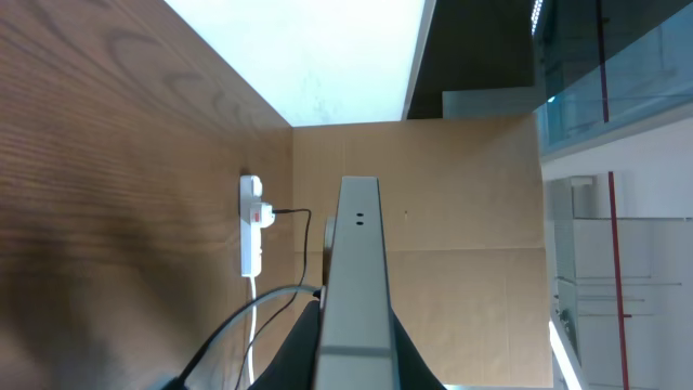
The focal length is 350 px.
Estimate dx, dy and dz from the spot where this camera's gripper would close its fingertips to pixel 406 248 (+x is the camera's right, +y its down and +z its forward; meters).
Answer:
(0.179, 0.130, 0.989)

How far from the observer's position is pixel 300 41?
23.92 inches

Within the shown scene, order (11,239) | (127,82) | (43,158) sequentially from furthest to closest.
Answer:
(127,82) → (43,158) → (11,239)

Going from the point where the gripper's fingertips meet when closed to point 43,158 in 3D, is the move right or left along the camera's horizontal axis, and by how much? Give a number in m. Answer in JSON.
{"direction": "left", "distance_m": 0.259}

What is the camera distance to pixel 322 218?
44.86 inches

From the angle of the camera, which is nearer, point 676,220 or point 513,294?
point 513,294

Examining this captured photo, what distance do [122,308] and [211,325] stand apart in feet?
0.732

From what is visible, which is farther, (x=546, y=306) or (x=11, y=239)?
(x=546, y=306)

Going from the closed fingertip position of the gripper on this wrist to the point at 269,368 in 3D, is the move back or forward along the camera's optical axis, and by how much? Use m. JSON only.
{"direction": "back", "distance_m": 0.034}

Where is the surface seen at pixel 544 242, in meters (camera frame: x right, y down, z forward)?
(0.571, 0.136, 1.023)

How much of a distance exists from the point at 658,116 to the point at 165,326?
2345 millimetres

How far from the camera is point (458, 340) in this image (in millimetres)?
1038

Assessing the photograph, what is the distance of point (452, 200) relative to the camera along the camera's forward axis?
1.072 m

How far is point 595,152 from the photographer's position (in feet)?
7.543

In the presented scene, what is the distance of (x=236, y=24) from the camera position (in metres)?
0.542

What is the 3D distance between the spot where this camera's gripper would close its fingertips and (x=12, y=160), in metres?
0.321

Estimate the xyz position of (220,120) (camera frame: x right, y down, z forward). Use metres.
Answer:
(-0.236, -0.137, 0.644)

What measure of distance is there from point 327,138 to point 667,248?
306.5cm

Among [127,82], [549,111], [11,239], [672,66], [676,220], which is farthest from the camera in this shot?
[549,111]

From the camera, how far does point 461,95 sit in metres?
1.092

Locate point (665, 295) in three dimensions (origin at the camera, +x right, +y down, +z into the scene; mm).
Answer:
(2464, 776, 2710)

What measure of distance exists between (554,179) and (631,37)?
3.985 feet

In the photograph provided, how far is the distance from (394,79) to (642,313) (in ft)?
10.371

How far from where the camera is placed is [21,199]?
0.910ft

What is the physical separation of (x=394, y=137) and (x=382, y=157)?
75 millimetres

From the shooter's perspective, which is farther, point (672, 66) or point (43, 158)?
point (672, 66)

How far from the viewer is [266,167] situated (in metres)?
0.904
